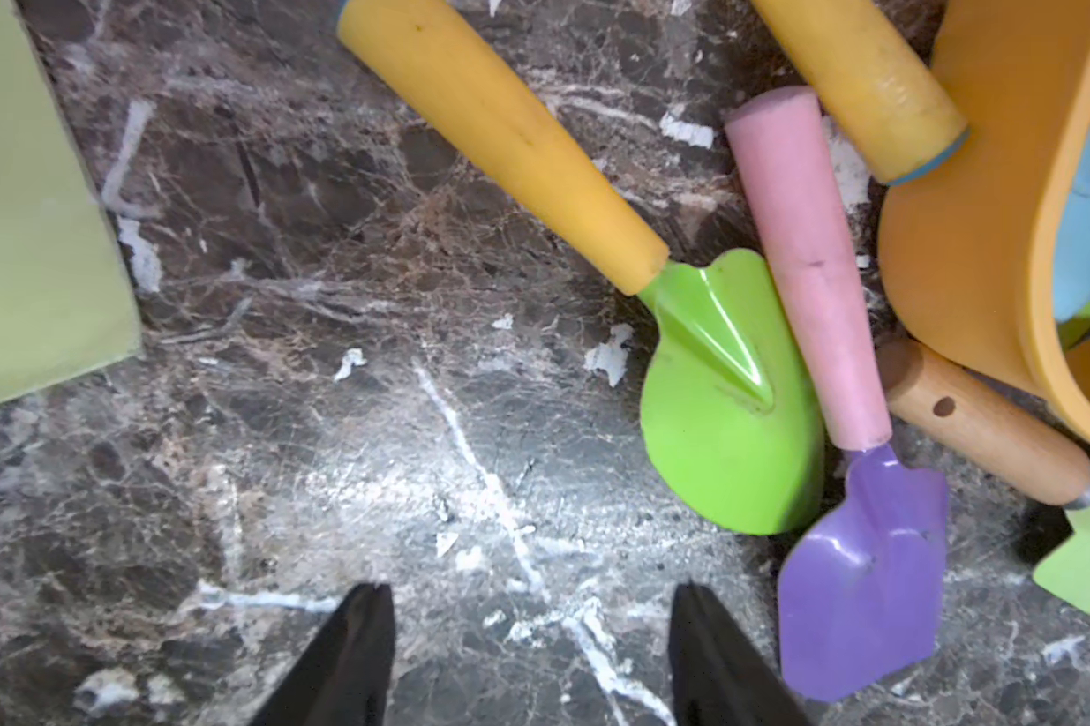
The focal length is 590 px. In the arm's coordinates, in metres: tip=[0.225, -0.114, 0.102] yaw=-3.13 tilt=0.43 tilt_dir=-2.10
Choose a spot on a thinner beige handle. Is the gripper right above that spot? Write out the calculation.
Thinner beige handle: pixel (935, 394)
Spot straight below the gripper: (463, 426)
Error right in the image ≈ 0.148 m
Error up in the image ≈ 0.005 m
Image right, in the arm's axes = (cos(yaw), sin(yaw)) = (cos(-3.13), sin(-3.13)) = (-1.000, -0.012)
Image up, in the arm's axes = (-sin(yaw), cos(yaw)) = (0.012, -1.000)
Move = error right × image right + error up × image up = 0.148 × (-1.000, -0.012) + 0.005 × (0.012, -1.000) = (-0.148, -0.007) m
Goal = tip + move = (0.225, -0.114) + (-0.148, -0.007) = (0.077, -0.121) m
Length of the move = √((-0.148)² + (-0.007)²) = 0.148 m
Lined up (within 0.02 m)? 0.148 ≥ 0.02, so no
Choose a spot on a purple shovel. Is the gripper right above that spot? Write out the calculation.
Purple shovel: pixel (864, 571)
Spot straight below the gripper: (463, 426)
Error right in the image ≈ 0.121 m
Error up in the image ≈ -0.044 m
Image right, in the arm's axes = (cos(yaw), sin(yaw)) = (cos(-3.13), sin(-3.13)) = (-1.000, -0.012)
Image up, in the arm's axes = (-sin(yaw), cos(yaw)) = (0.012, -1.000)
Move = error right × image right + error up × image up = 0.121 × (-1.000, -0.012) + (-0.044) × (0.012, -1.000) = (-0.122, 0.043) m
Goal = tip + move = (0.225, -0.114) + (-0.122, 0.043) = (0.103, -0.071) m
Length of the move = √((-0.122)² + 0.043²) = 0.129 m
Lined up (within 0.02 m)? 0.129 ≥ 0.02, so no
